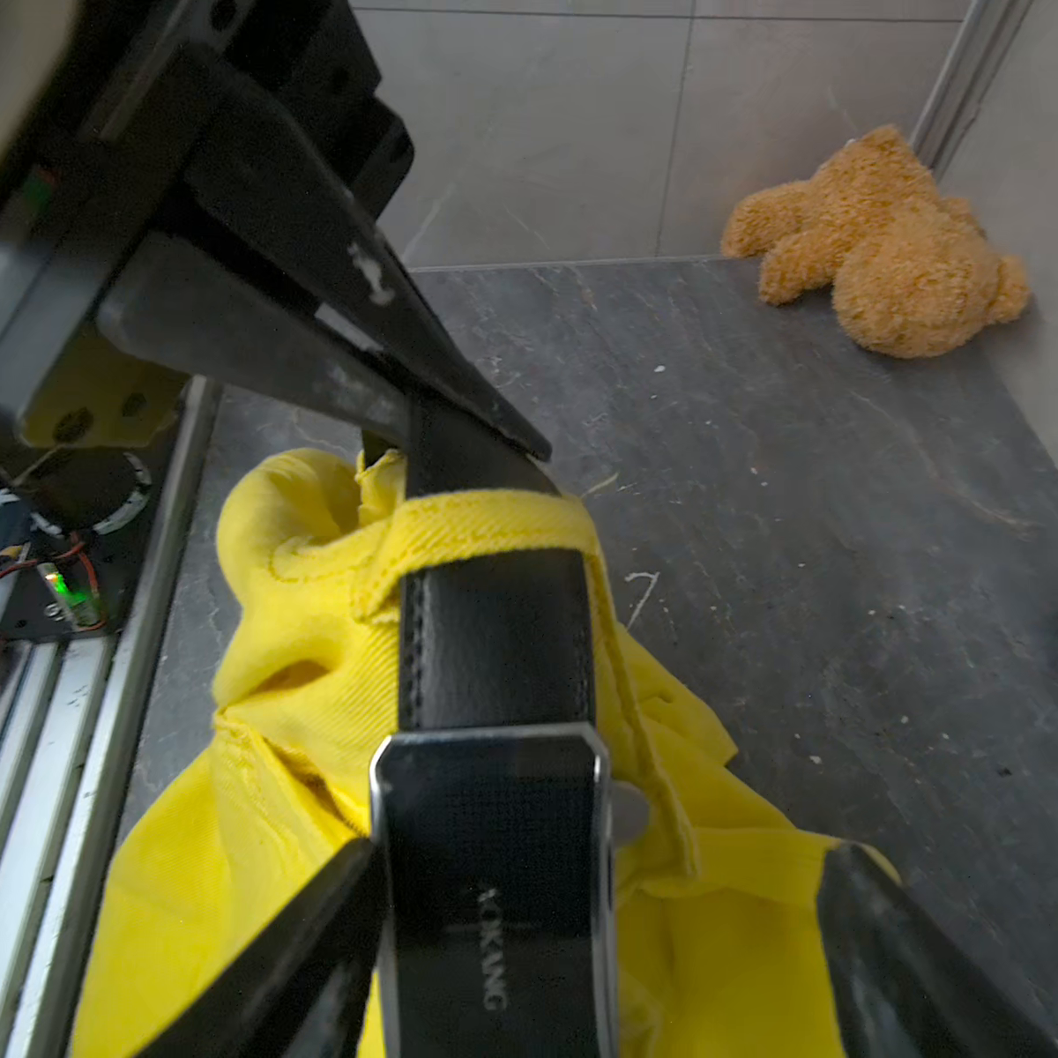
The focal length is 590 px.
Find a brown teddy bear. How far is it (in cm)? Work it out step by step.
Position in the image: (864, 229)
Opposite edges: (802, 181), (952, 348)
Apparent size = √((952 − 802)² + (348 − 181)²) = 224 px
Physical size ≈ 21.2 cm
Depth = focal length × physical size / apparent size = 590 × 21.2 / 224 = 55.8 cm
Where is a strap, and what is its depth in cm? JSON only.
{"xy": [494, 663], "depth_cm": 10.5}
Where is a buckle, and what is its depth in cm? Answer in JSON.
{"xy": [494, 839], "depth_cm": 9.8}
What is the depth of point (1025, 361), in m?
0.550
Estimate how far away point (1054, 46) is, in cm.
50.5
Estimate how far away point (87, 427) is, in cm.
12.0
